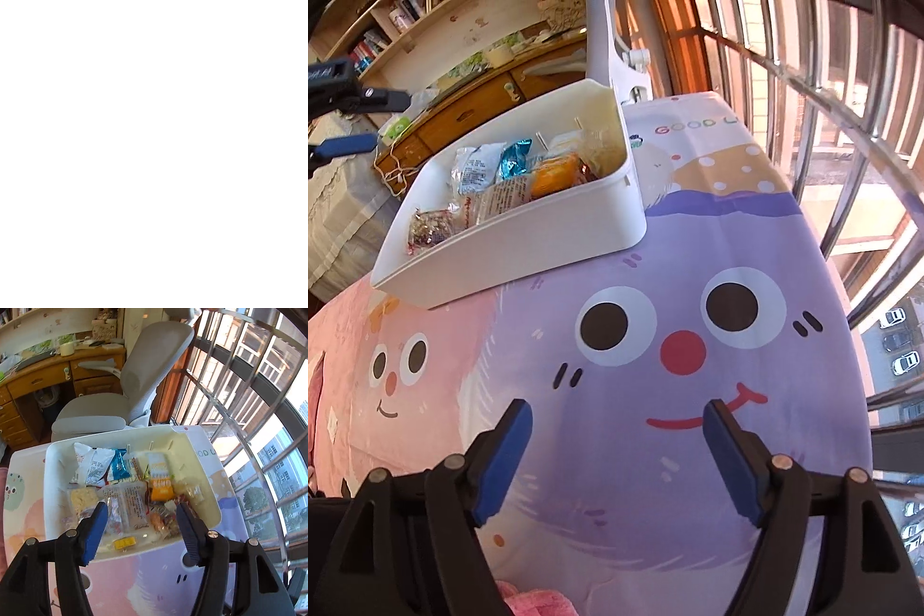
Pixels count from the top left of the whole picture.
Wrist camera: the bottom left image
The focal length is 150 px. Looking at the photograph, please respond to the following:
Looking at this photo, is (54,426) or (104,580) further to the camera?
(54,426)

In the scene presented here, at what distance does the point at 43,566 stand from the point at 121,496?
227 mm

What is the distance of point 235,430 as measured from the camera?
44.7 centimetres

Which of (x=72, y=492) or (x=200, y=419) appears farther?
(x=200, y=419)

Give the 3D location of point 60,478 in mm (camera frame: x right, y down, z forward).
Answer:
(-218, 38, 290)

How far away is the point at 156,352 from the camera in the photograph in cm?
38.8

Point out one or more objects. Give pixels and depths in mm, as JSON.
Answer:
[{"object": "wooden desk", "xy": [30, 386], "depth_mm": 600}, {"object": "grey office chair", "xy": [131, 386], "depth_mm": 628}, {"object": "white bin", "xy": [51, 479], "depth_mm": 242}, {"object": "blue packet", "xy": [120, 466], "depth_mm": 317}]

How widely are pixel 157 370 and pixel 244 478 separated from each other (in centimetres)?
48.0

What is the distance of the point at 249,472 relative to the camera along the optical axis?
0.453m

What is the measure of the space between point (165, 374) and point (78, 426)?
29.4 cm

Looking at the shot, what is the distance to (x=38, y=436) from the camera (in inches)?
40.40

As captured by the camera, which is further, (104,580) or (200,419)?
(200,419)

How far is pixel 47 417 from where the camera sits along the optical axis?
111.2 cm

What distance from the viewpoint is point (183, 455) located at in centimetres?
34.9

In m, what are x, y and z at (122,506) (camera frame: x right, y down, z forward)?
(-0.058, 0.084, 0.261)

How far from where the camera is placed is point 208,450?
0.440 meters

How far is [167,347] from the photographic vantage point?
33.4cm

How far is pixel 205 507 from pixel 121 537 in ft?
0.579
